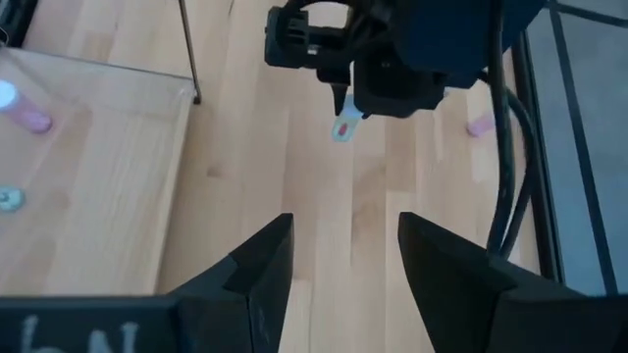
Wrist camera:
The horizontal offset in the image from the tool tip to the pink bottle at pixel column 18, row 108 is 27.1cm to the left.
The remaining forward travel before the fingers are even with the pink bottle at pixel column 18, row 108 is 18.5cm.
